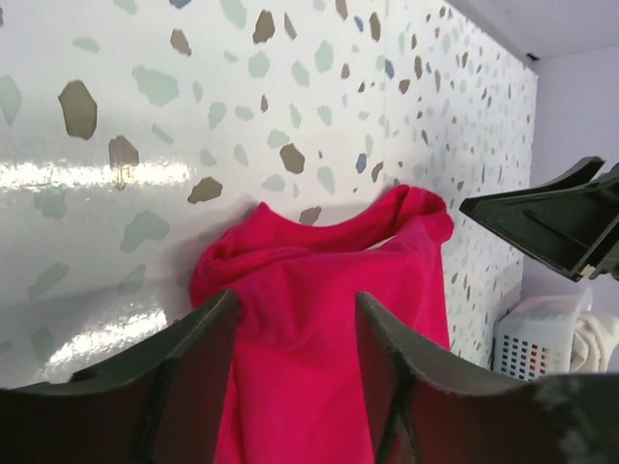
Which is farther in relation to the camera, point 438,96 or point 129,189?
point 438,96

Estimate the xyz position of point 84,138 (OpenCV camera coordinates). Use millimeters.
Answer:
(-86, -36, 139)

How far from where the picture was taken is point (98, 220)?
0.476ft

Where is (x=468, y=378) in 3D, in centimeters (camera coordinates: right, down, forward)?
(2.7, 2.6, 6.7)

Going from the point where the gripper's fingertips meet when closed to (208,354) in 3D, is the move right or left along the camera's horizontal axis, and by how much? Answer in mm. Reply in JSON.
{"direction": "left", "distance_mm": 22}

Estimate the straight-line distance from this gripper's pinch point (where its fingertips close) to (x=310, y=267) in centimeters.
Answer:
4.1

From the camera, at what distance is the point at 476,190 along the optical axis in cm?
46.6

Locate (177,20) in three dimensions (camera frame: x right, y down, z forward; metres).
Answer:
(-0.060, -0.093, 0.161)

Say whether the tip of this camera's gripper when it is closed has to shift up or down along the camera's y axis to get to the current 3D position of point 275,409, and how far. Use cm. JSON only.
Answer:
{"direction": "down", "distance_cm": 6.7}

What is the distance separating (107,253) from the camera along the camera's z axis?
14.9 centimetres

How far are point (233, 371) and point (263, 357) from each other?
1.6 cm

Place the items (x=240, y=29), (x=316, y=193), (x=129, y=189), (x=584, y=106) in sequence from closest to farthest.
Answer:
(x=129, y=189), (x=240, y=29), (x=316, y=193), (x=584, y=106)

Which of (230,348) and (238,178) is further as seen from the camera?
(238,178)

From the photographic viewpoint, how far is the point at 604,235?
26.0 centimetres

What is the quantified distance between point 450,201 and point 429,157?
0.234 ft

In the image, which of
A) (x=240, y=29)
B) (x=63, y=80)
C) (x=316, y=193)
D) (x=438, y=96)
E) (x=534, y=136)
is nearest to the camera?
(x=63, y=80)

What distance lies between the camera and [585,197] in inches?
10.57

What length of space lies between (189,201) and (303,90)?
3.90 inches

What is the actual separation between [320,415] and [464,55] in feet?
1.240

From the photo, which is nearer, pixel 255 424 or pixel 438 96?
pixel 255 424

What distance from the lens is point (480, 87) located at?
441 mm

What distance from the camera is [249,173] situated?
0.650 ft

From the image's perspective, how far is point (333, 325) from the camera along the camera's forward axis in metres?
0.193

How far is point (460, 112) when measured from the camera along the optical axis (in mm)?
405

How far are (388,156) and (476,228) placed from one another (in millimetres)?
238

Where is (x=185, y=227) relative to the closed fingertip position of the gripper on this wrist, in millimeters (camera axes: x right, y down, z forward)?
(-52, -28, 25)

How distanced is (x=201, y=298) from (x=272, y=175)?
0.254ft
